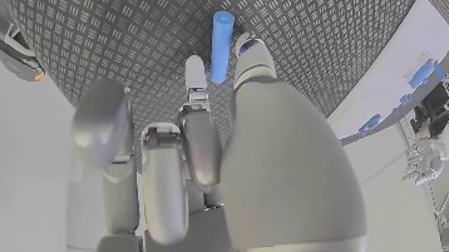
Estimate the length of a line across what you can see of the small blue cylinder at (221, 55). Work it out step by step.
Physical span ≈ 5.1 cm
Edge pixels: (220, 83), (223, 11)
Span in pixels = sqrt((223 - 220)^2 + (83 - 11)^2) = 72 px
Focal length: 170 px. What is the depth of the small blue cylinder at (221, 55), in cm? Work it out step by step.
Depth = focal length * physical span / span in pixels = 170 * 5.1 / 72 = 12.0 cm
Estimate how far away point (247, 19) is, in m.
0.122
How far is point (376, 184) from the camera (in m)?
0.919
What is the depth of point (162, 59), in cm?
13.1
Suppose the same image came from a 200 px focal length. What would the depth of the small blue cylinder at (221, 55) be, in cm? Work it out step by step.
Depth = focal length * physical span / span in pixels = 200 * 5.1 / 72 = 14.2 cm
